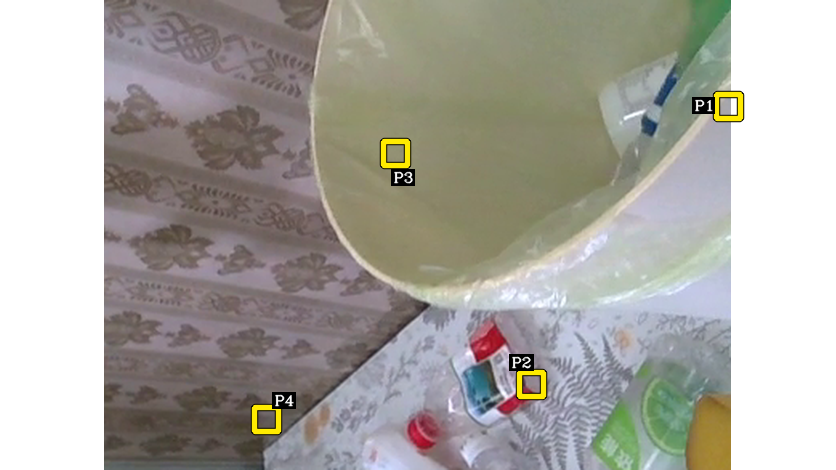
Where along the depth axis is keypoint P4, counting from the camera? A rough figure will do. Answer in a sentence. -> In camera coordinates, keypoint P4 has a depth of 0.87 m.
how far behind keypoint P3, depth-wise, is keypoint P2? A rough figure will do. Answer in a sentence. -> Measured from the camera, keypoint P2 sits behind keypoint P3 by 0.20 m.
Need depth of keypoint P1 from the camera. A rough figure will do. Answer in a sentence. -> Keypoint P1 lies at roughly 0.16 m from the camera.
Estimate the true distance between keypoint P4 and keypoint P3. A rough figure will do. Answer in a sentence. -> Keypoint P4 and keypoint P3 are 0.64 m apart.
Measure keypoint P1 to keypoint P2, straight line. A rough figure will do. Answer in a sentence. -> The segment joining keypoint P1 and keypoint P2 has a length of 0.42 m.
